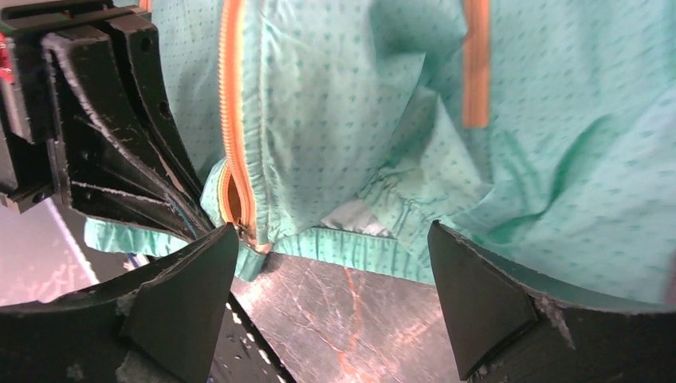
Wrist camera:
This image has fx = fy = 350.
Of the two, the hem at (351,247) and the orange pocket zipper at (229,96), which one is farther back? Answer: The hem.
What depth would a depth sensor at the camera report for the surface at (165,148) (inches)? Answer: About 7.1 inches.
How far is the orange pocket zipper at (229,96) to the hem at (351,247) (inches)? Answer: About 4.5 inches.
